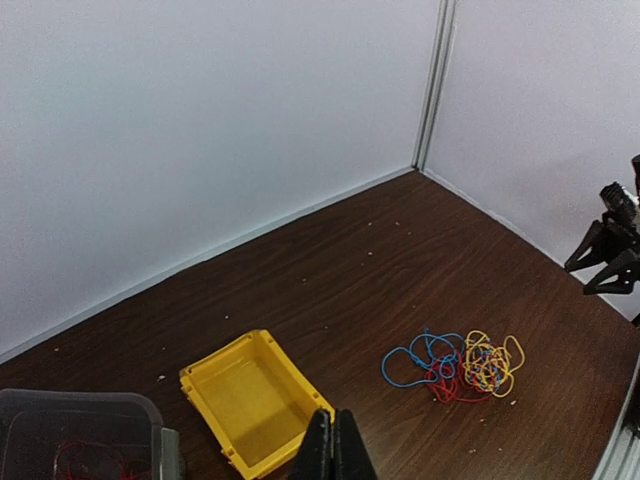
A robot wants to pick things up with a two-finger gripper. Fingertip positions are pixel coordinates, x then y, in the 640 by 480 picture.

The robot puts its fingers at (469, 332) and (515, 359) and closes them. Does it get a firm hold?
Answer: No

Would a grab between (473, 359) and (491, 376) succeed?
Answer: No

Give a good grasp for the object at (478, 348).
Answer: [[461, 347], [505, 384]]

